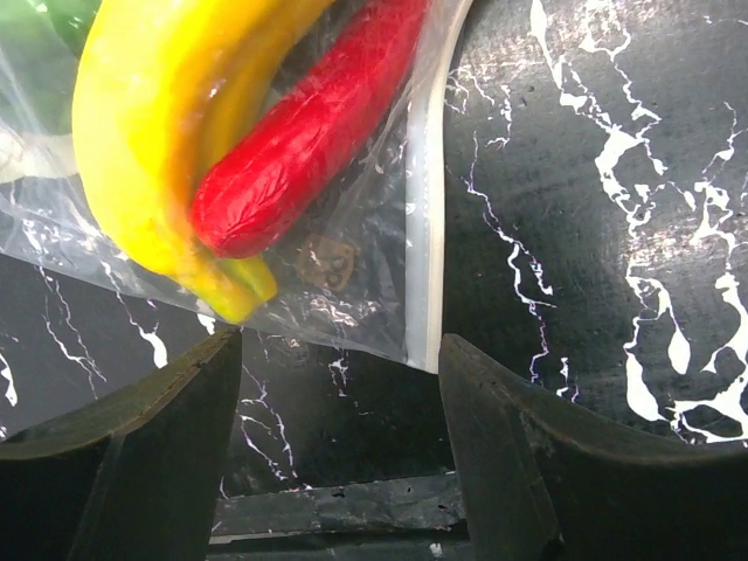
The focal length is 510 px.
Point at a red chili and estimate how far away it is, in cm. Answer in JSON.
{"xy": [262, 184], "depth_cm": 15.3}
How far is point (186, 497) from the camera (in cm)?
10.1
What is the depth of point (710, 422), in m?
0.174
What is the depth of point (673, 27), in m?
0.150
